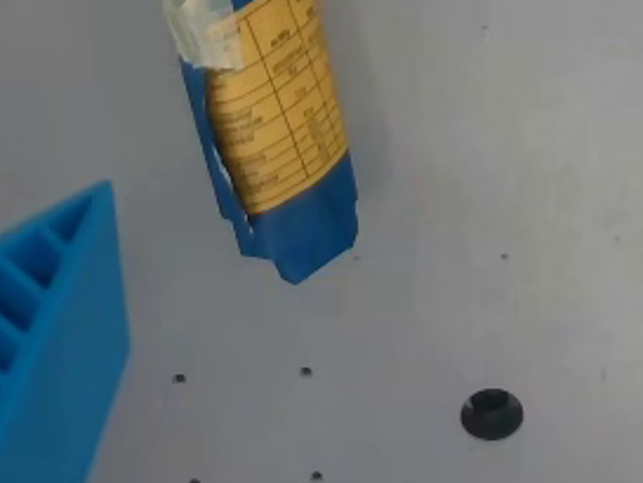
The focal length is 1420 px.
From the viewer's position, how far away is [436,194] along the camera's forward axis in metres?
0.38

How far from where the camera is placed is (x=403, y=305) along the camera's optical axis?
0.39 m

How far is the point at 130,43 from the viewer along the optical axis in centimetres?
36.1

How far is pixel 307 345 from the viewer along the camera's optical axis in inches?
15.74

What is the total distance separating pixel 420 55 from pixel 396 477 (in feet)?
0.43

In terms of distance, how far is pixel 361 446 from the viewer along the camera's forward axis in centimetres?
41.4

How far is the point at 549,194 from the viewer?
376 mm

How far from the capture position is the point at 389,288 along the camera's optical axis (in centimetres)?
39.1

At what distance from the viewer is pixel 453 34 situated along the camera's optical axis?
356 mm

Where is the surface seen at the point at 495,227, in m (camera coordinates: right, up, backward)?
(0.047, 0.004, -0.381)

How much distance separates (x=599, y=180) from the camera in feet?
1.22

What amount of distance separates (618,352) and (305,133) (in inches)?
4.66

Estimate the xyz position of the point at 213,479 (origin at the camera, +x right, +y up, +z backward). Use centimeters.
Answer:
(-3.2, -7.0, -42.1)

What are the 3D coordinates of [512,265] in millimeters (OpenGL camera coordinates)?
(52, -6, -386)

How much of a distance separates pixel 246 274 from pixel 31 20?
8.8cm
